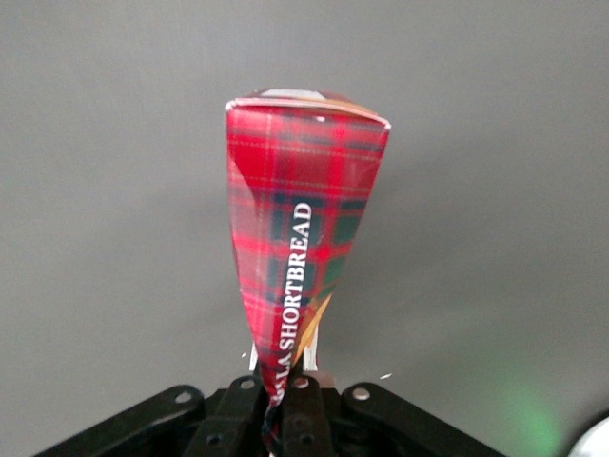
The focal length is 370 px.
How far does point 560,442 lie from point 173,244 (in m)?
0.50

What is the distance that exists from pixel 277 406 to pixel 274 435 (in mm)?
11

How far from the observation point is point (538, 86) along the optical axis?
29.7 centimetres

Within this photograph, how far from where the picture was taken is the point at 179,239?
1.026 feet

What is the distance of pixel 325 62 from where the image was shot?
0.907 feet

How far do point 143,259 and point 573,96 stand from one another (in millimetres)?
385

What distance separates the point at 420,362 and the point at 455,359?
38 millimetres

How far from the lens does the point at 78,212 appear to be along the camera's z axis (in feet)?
0.98

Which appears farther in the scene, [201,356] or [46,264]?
[201,356]

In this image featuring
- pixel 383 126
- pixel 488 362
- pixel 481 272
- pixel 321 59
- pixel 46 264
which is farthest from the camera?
pixel 488 362

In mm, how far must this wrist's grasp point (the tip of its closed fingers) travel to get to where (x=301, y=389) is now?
52

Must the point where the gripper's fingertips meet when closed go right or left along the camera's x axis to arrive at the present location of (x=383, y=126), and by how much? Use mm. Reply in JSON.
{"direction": "right", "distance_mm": 30}

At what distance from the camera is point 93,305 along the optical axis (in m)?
0.33

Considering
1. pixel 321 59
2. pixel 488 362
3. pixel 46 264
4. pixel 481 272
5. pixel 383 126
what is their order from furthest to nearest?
1. pixel 488 362
2. pixel 481 272
3. pixel 46 264
4. pixel 321 59
5. pixel 383 126

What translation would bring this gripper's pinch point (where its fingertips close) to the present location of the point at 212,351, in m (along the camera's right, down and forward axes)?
(-0.079, 0.061, 0.190)

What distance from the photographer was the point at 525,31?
0.924 ft

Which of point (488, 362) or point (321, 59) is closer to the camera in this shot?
point (321, 59)

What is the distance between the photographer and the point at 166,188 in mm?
297

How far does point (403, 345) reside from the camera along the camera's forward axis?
1.222ft

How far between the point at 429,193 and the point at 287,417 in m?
0.26

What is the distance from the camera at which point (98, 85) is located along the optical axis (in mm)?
267

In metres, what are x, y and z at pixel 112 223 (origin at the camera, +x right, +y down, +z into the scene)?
(-0.160, -0.008, 0.303)

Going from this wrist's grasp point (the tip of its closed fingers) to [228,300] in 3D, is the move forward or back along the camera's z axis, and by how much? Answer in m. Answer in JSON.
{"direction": "forward", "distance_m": 0.173}

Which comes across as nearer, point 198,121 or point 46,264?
point 198,121

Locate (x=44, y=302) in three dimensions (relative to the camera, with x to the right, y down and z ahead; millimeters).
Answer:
(-230, 60, 320)

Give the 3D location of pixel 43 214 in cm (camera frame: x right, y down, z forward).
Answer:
(-21.2, -1.5, 29.5)

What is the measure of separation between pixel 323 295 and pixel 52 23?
28.3 centimetres
